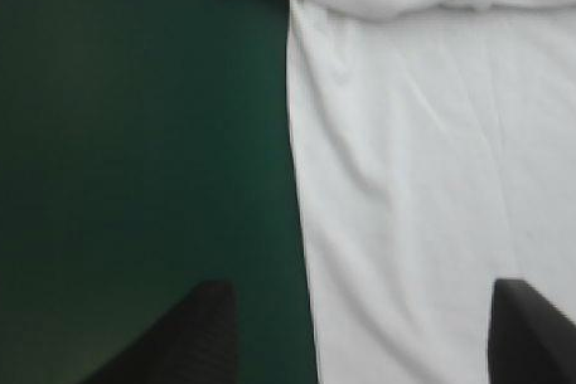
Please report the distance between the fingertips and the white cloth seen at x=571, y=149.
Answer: 294 millimetres
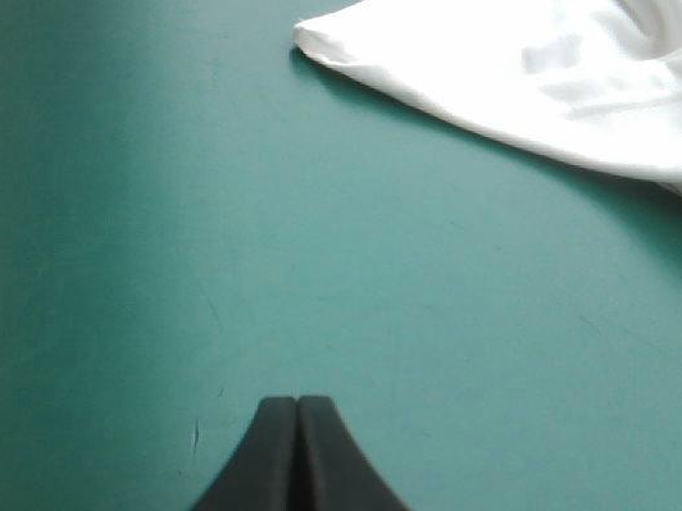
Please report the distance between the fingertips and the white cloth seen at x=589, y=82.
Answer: 254 millimetres
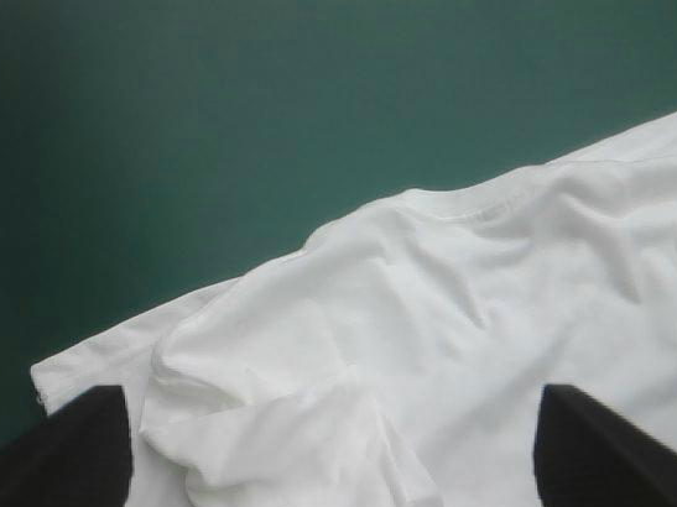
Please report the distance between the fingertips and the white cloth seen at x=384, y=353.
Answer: 257 millimetres
